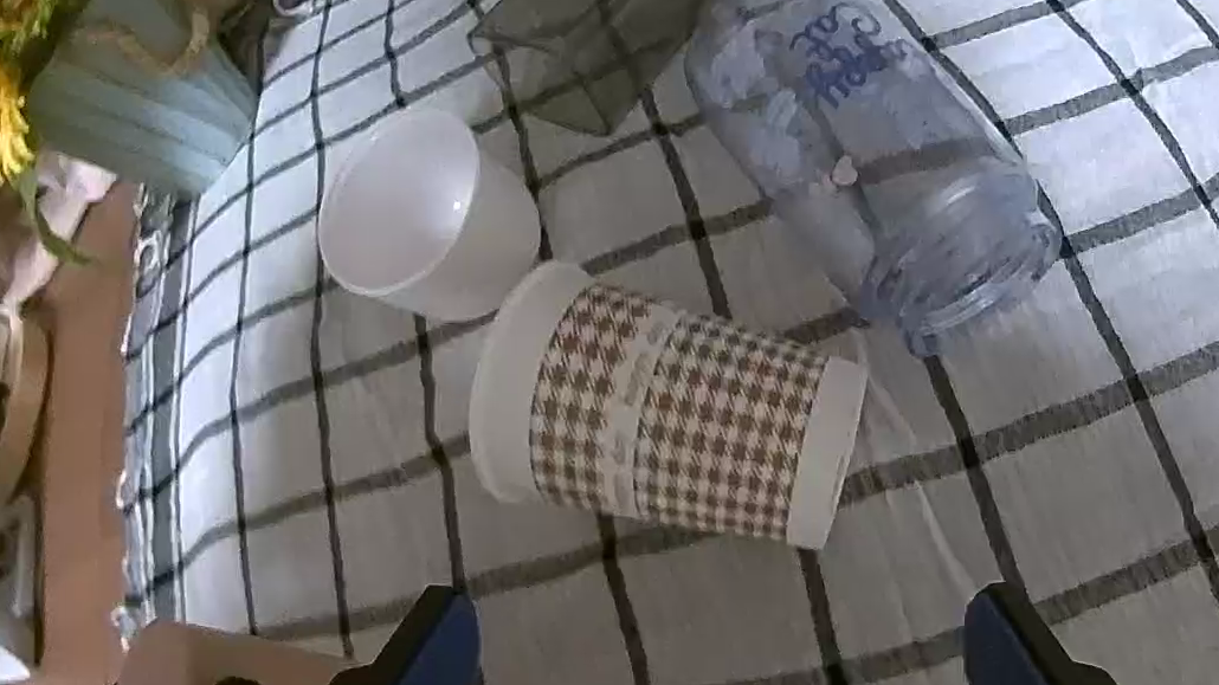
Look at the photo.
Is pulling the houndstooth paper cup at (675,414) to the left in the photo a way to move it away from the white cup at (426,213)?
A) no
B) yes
A
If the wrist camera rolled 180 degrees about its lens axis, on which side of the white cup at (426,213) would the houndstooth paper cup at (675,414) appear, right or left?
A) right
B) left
B
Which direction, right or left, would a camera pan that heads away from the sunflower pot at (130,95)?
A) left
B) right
B
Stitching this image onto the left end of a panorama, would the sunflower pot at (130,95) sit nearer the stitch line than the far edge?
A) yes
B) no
B
